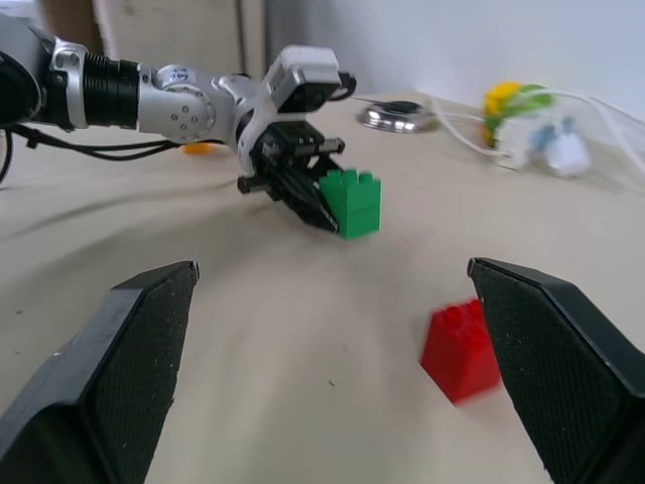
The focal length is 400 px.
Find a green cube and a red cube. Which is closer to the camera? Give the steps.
Green cube: pixel (351, 203), depth ≈ 31.1 cm
Red cube: pixel (460, 351), depth ≈ 19.4 cm
Compare the depths: 19.4 < 31.1
Closer to the camera: red cube
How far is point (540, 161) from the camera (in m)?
0.51
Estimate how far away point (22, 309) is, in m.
0.27
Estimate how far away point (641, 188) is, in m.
0.45
